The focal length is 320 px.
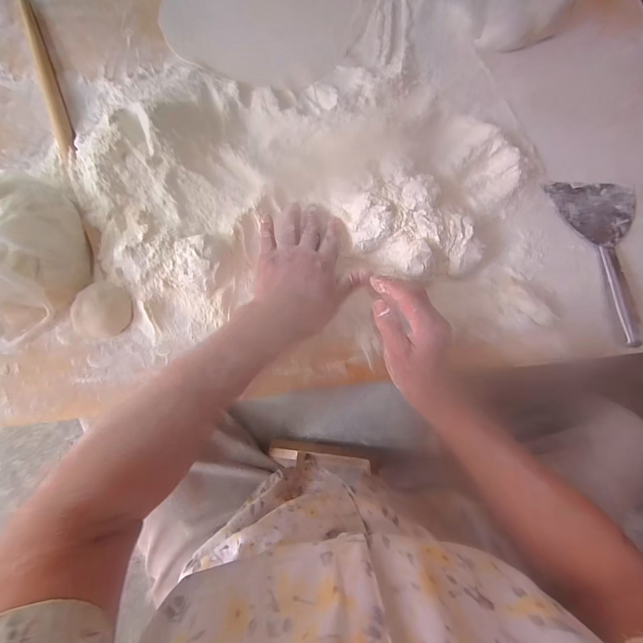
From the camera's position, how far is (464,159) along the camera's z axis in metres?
0.402

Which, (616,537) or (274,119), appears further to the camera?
(274,119)

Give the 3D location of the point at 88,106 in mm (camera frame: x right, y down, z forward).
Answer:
(-307, -283, 416)

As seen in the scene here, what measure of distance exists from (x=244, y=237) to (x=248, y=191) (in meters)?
0.064

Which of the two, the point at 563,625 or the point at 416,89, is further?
the point at 416,89

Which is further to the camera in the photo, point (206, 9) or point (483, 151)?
point (206, 9)

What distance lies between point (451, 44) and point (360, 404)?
0.731 metres

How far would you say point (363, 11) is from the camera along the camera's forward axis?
47.3 centimetres

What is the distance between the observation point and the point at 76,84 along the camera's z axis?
425mm

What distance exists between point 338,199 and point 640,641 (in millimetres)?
437

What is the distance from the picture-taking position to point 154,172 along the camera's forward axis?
374 mm

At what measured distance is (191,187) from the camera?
1.276 feet

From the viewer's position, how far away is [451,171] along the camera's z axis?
1.323ft

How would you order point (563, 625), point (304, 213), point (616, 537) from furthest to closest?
1. point (304, 213)
2. point (616, 537)
3. point (563, 625)

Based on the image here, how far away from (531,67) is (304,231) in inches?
16.54

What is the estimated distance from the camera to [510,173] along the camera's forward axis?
0.386 meters

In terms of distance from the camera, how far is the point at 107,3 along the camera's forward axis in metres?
0.462

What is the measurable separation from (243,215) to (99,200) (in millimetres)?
165

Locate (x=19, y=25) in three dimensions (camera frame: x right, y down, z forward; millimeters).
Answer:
(-415, -406, 434)

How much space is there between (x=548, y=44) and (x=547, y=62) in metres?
0.020

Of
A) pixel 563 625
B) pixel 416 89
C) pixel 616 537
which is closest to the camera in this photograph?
pixel 563 625

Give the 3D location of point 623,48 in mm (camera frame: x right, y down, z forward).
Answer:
(376, -341, 393)

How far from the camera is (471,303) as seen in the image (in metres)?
0.355
